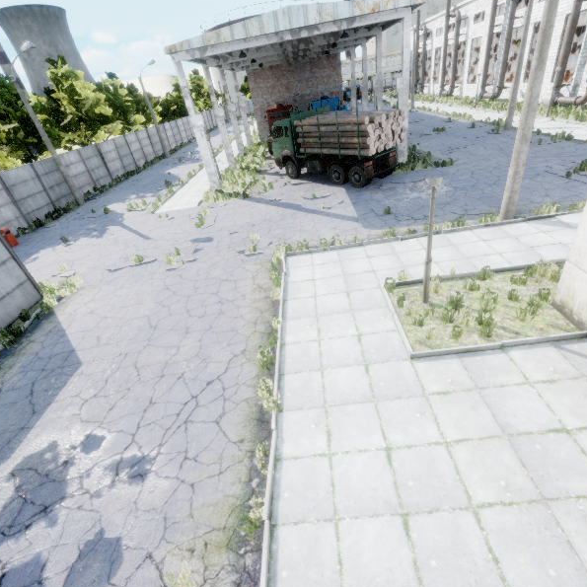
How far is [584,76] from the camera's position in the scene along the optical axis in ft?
86.6

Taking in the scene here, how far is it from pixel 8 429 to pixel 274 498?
661 centimetres

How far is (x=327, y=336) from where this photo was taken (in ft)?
26.7

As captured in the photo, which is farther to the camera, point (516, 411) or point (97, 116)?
point (97, 116)

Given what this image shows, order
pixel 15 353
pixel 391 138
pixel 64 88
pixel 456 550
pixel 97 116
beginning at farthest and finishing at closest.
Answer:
pixel 97 116, pixel 64 88, pixel 391 138, pixel 15 353, pixel 456 550

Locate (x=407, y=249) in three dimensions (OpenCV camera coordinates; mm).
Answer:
(4121, -1596, 11244)

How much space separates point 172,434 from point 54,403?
3607 millimetres

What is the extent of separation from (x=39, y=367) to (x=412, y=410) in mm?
9962

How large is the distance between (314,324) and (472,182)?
12993mm

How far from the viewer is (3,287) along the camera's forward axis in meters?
11.4

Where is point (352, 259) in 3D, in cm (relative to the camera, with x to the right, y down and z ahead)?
(213, -120, 1126)

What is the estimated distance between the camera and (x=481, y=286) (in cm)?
876

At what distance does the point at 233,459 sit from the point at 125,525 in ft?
6.19

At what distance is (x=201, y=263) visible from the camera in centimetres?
1309

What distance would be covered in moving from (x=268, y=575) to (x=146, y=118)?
5676 cm

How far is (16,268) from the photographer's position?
11.9 m

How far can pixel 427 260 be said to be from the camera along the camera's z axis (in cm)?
786

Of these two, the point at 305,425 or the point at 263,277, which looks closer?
the point at 305,425

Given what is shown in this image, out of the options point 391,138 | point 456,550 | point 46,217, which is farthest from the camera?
point 46,217

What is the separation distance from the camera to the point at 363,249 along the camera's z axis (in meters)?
11.8

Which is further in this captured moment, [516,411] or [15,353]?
[15,353]

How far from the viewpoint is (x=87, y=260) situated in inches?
611

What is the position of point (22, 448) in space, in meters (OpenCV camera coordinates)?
(-5.77, 3.30, 6.87)
